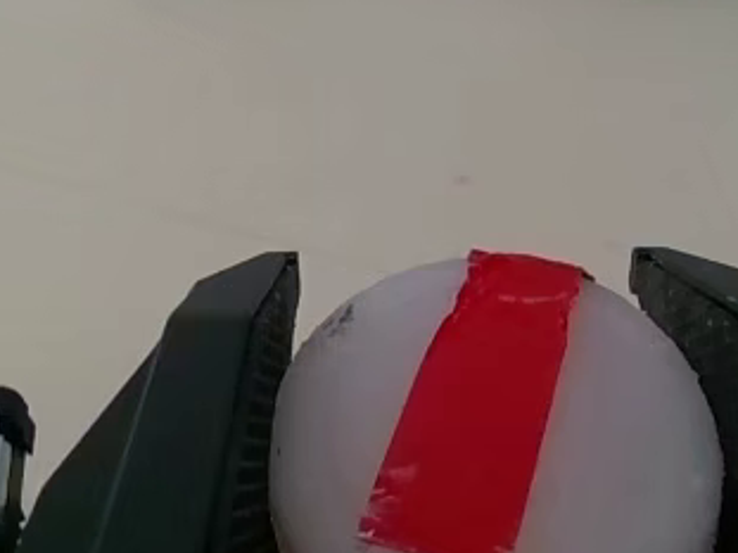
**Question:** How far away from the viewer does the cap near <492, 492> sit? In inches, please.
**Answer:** That's 2.8 inches.

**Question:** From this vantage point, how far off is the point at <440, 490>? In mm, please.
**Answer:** The camera is 72 millimetres from the point at <440, 490>.

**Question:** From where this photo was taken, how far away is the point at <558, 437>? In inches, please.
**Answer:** Roughly 2.9 inches.

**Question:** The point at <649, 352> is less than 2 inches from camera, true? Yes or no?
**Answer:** no

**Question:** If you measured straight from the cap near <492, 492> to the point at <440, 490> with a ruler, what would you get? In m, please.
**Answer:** My estimate is 0.004 metres.

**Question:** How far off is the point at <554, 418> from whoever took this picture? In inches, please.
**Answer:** Around 3.0 inches.

